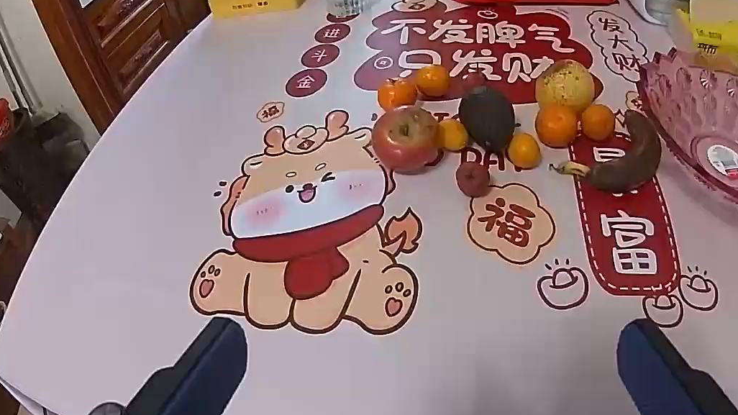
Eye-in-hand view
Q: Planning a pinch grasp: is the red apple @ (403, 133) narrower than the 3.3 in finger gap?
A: yes
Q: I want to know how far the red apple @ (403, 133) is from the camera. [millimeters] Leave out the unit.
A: 413
